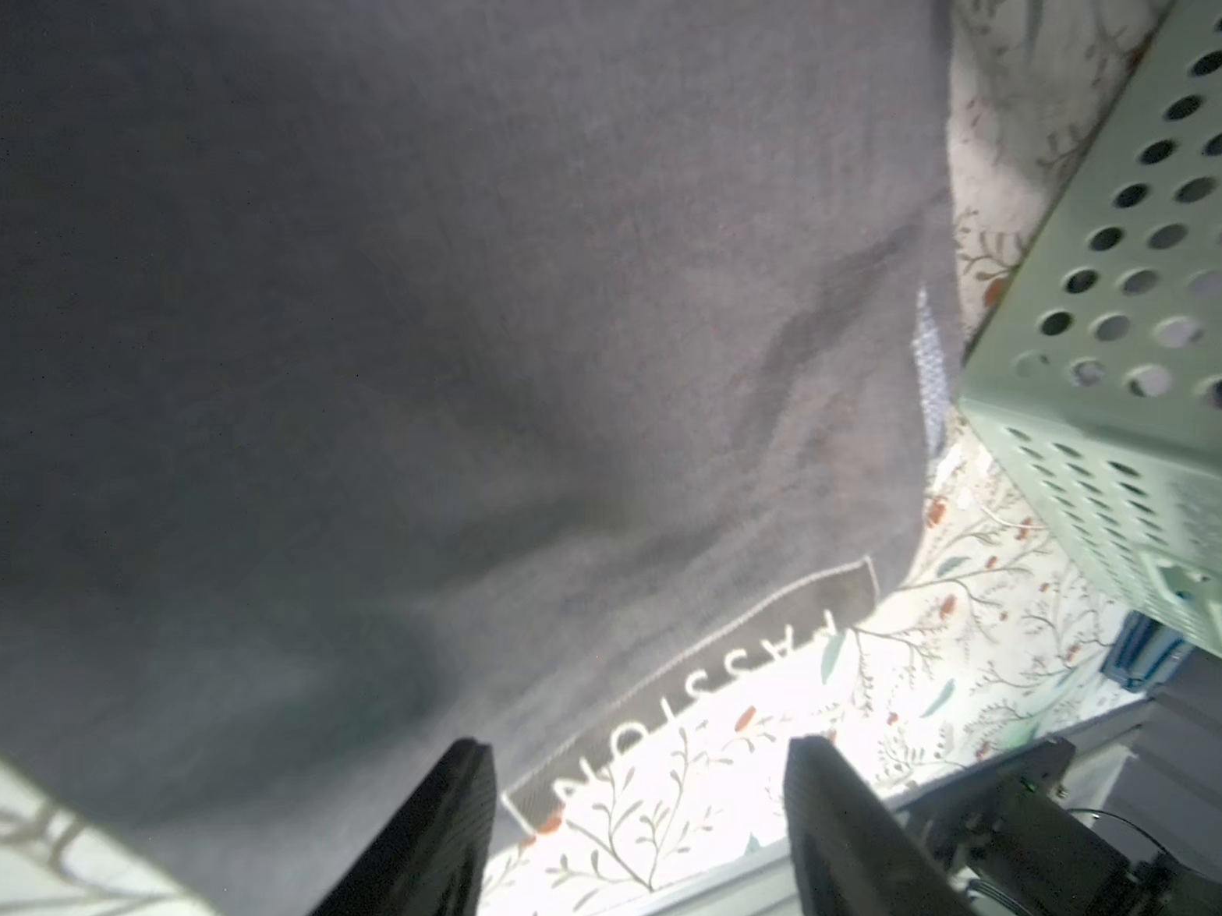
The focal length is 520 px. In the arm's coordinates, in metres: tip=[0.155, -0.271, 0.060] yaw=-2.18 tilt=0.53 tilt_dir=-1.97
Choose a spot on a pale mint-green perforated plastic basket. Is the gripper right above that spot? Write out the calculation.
Pale mint-green perforated plastic basket: at (1141, 381)
Where the gripper would land: (560, 649)
Gap right in the picture ≈ 0.152 m
Gap up in the picture ≈ 0.050 m
Picture right, in the arm's axes = (cos(yaw), sin(yaw)) = (cos(-2.18), sin(-2.18)) = (-0.572, -0.820)
Picture up, in the arm's axes = (-sin(yaw), cos(yaw)) = (0.820, -0.572)
Move = gap right * picture right + gap up * picture up = 0.152 * (-0.572, -0.820) + 0.050 * (0.820, -0.572) = (-0.046, -0.153) m
New position = tip + move = (0.155, -0.271) + (-0.046, -0.153) = (0.109, -0.424) m
Length of the move = sqrt((-0.046)^2 + (-0.153)^2) = 0.160 m
Lined up (within 0.02 m)? 0.160 >= 0.02, so no
